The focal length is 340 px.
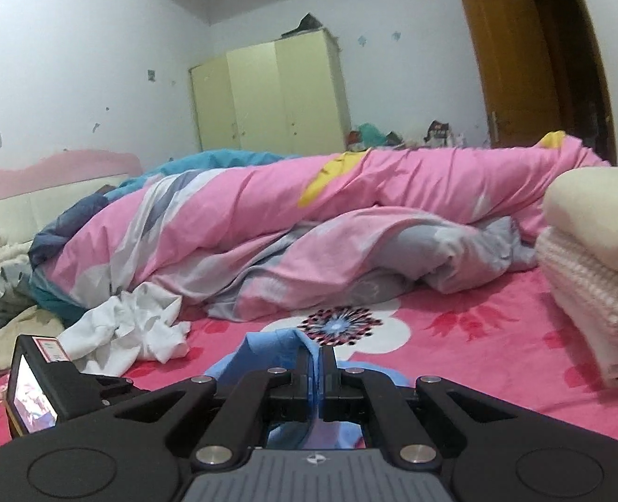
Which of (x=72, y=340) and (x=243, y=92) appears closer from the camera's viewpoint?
(x=72, y=340)

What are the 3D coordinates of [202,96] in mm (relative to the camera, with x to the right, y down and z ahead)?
(-798, -1166, 2369)

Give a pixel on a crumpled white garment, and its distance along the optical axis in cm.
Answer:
(132, 329), 53.4 cm

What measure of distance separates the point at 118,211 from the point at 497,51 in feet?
8.314

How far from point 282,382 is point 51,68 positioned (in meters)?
1.979

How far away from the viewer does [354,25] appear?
237.4 cm

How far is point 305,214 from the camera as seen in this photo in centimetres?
65.0

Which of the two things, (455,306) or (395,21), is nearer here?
(455,306)

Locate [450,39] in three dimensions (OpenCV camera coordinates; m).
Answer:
(1.086, -1.667, 2.198)

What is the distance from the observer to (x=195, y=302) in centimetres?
66.4

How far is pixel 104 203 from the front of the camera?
2.295 feet

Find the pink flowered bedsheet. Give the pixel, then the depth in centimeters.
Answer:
[483, 339], 43.6 centimeters

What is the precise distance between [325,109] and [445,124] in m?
0.878

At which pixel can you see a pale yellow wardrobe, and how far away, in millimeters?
[272,96], 2258 millimeters

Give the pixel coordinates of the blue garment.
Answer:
(272, 348)

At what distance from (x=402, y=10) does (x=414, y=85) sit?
2.210 ft

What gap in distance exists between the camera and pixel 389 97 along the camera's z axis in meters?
2.471

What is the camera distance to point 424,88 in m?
2.363

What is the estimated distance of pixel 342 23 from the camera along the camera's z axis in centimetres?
239.0

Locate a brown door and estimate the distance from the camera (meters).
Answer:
(515, 68), 1.965 meters

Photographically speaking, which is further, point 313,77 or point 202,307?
point 313,77

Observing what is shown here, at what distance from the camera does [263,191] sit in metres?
0.643
